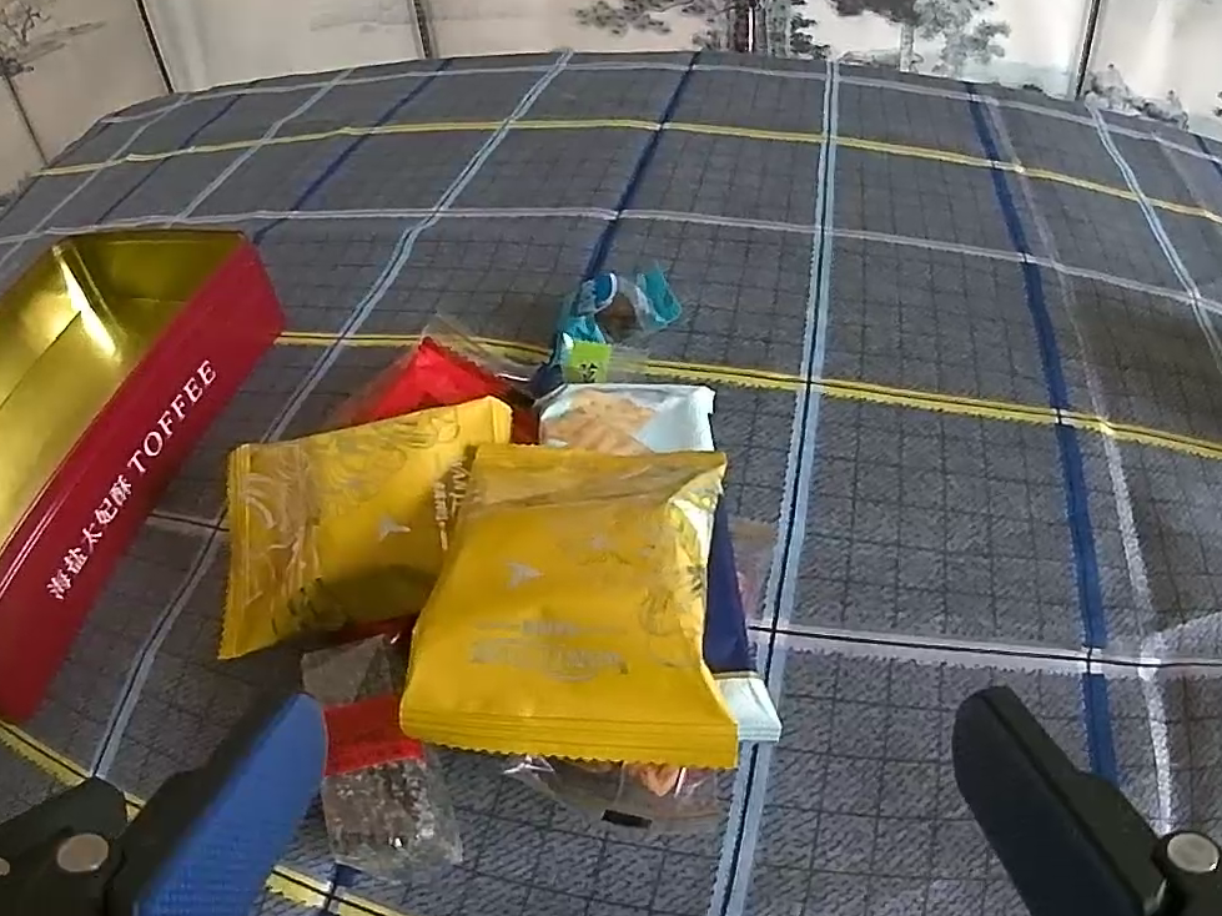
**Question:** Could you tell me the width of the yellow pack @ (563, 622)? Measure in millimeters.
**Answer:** My estimate is 62 millimeters.

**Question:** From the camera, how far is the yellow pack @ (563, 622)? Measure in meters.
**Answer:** I'd estimate 0.164 meters.

